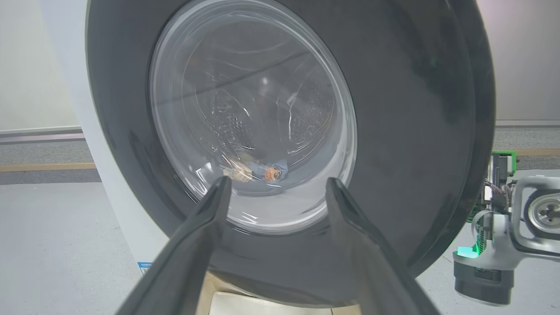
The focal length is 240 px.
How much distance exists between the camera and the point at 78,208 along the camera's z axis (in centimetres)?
99.1

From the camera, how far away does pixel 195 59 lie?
0.36 m

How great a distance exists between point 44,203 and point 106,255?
23.86 inches

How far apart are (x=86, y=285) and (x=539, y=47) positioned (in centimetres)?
213.0

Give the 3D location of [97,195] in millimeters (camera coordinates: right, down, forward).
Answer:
(-844, 175, 1082)

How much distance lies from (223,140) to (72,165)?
128.8cm

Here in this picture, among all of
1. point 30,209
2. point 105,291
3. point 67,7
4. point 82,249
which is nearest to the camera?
point 67,7

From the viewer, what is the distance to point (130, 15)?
0.29 metres

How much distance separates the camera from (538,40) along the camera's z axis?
42.29 inches

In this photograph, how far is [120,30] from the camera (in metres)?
0.30

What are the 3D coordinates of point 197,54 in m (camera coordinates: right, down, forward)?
(-0.123, -0.155, 0.351)

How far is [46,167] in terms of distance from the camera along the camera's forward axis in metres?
1.25

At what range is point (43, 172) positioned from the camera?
4.092 feet

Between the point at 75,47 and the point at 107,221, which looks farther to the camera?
the point at 107,221

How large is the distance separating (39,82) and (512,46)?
93.91 inches

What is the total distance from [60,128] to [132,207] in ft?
3.98

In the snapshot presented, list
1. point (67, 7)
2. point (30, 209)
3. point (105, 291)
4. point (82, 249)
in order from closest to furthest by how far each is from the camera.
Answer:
point (67, 7)
point (105, 291)
point (82, 249)
point (30, 209)

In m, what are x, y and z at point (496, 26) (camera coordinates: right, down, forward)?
(1.057, -0.643, 1.068)

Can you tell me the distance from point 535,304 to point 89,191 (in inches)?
66.05

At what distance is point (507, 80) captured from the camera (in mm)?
1175

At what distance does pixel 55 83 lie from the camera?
3.716ft

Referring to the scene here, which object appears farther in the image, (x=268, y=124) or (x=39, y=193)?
(x=39, y=193)

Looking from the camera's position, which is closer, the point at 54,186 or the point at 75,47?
the point at 75,47
